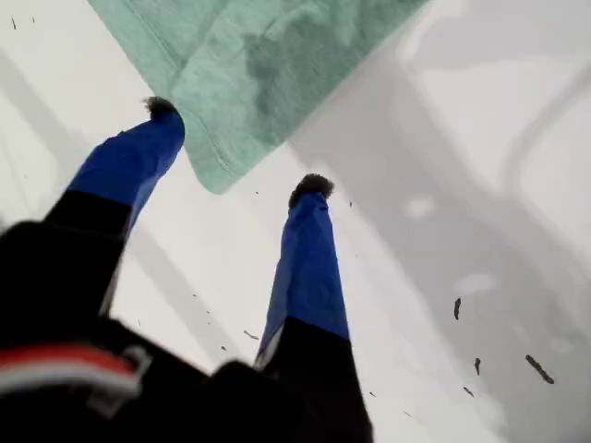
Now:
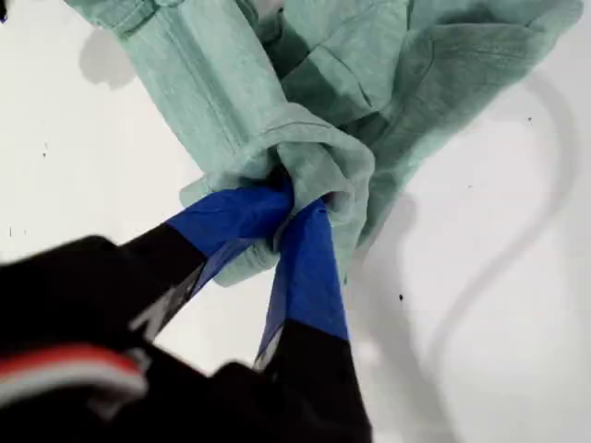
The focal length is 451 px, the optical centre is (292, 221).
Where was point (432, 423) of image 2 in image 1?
out of view
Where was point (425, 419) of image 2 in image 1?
out of view
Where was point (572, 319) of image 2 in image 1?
out of view
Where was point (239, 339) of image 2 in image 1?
[383, 179]
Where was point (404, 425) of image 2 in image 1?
out of view
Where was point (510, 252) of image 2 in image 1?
out of view
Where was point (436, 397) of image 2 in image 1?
out of view
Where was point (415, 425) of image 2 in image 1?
out of view
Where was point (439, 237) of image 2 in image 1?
out of view
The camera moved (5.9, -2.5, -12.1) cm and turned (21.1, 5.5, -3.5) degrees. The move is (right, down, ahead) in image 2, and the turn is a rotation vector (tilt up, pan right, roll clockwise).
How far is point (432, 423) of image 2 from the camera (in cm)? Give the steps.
In image 1: out of view, so can't triangulate
Depth by eye: about 28.0 cm
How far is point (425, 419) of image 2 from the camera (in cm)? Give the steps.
In image 1: out of view, so can't triangulate
Depth by eye: about 28.2 cm
